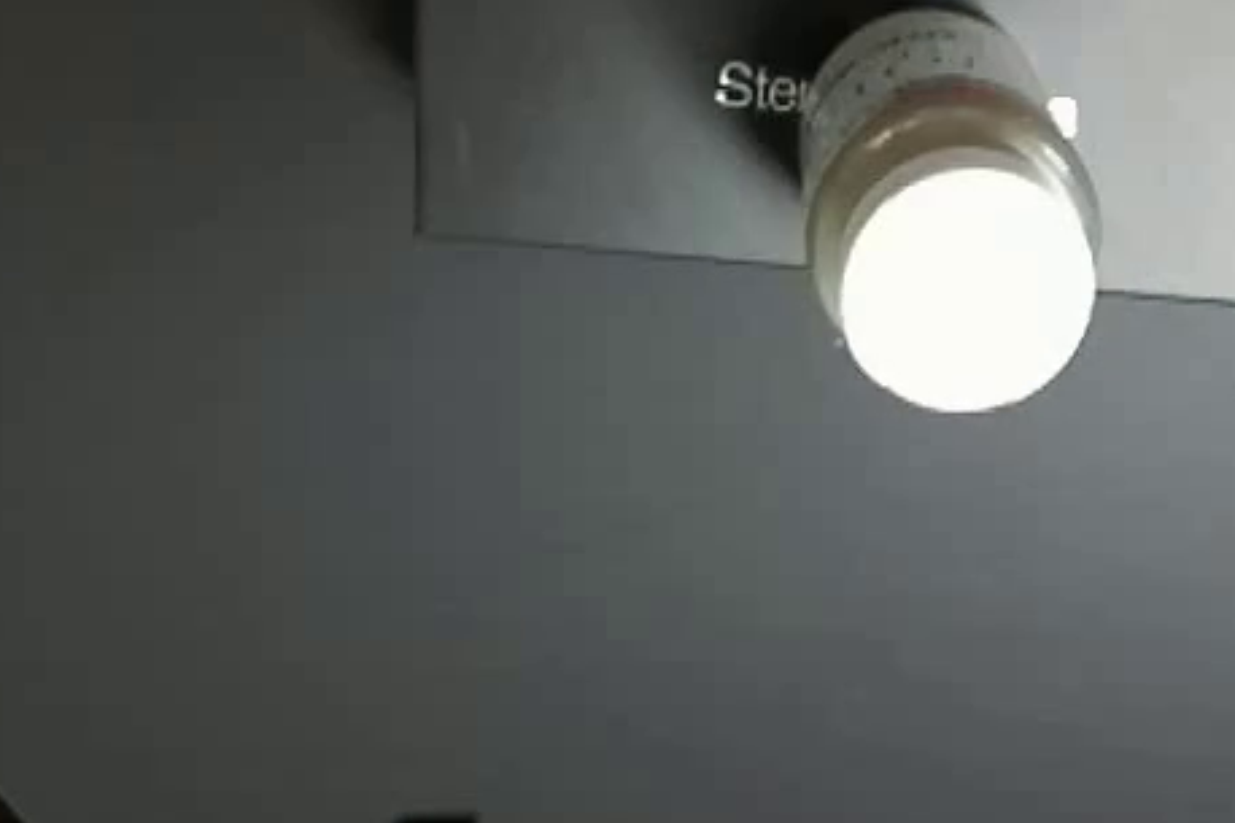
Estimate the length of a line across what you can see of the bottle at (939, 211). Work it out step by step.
Real size: about 4.8 cm
Edges: (806, 217), (1094, 205)
Apparent size = sqrt((1094 - 806)^2 + (217 - 205)^2) = 288 px
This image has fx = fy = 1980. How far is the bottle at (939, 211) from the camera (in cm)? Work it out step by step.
Depth = focal length * real size / apparent size = 1980 * 4.8 / 288 = 33.0 cm
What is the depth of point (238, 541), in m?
0.582
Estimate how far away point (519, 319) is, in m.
0.544
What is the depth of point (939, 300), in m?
0.317
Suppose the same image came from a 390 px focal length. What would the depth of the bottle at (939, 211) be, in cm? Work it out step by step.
Depth = focal length * real size / apparent size = 390 * 4.8 / 288 = 6.5 cm
